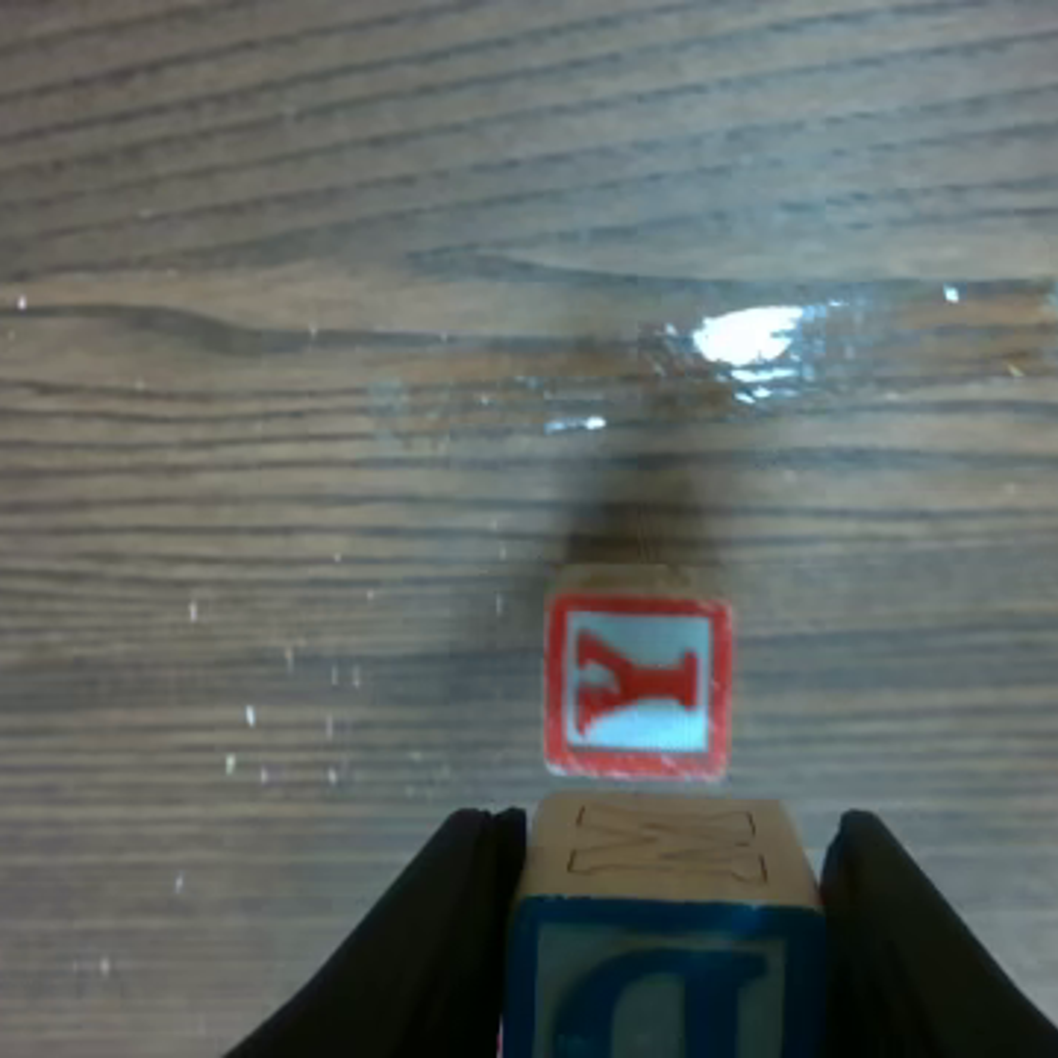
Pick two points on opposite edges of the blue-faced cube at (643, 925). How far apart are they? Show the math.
Actual size ≈ 2.5 cm
Opposite edges: (512, 925), (821, 925)
Size in the image = 821 - 512 = 309 px
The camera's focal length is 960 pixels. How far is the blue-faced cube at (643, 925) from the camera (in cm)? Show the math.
Distance = focal length × actual size / size in the image = 960 × 2.5 / 309 = 7.8 cm
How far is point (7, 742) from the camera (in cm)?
18.6
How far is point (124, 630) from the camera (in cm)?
18.3
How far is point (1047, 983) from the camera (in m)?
0.19
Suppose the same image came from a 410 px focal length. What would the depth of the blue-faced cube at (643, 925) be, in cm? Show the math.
Distance = focal length × actual size / size in the image = 410 × 2.5 / 309 = 3.3 cm
